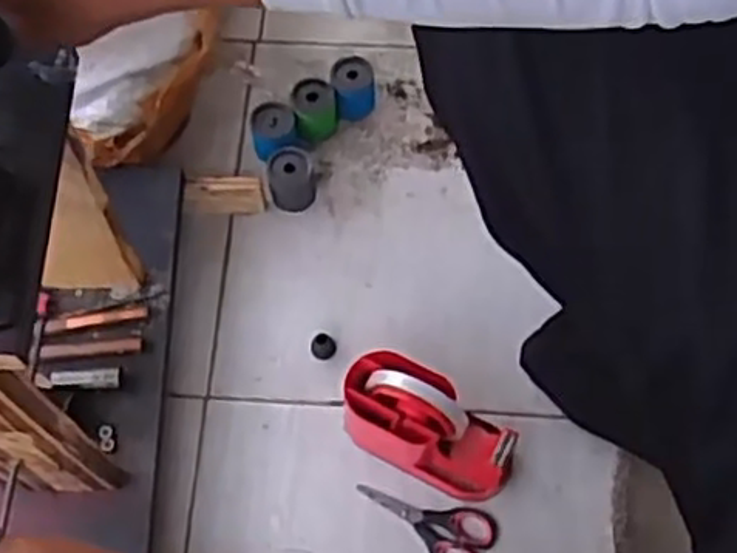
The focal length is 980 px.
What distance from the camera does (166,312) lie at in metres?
0.862

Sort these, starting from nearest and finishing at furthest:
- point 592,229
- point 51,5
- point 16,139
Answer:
1. point 51,5
2. point 16,139
3. point 592,229

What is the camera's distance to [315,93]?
3.172 feet

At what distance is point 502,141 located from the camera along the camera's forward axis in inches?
24.92

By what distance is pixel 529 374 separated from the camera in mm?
892

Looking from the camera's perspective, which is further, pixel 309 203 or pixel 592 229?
pixel 309 203

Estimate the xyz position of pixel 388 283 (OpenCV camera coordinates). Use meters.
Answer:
(0.019, 0.007, 0.934)

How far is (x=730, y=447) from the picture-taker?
21.88 inches

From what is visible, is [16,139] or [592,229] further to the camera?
[592,229]

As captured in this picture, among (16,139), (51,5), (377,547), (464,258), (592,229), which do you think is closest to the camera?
(51,5)

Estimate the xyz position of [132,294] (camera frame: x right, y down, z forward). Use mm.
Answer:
(-208, 16, 856)

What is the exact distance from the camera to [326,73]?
0.987 metres

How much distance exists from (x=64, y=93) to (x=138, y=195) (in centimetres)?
34.2

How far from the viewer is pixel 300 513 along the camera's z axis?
0.842 m

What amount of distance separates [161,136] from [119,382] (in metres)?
0.243

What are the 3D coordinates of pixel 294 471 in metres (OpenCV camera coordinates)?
(-0.065, 0.172, 0.859)

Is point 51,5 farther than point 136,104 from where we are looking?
No

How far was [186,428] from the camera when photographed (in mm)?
873

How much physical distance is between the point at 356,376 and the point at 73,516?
249 mm

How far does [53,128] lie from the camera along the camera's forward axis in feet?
1.832

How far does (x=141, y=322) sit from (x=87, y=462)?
0.165 meters

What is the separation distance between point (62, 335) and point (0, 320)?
1.142 feet

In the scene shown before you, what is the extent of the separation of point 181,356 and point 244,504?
0.488ft
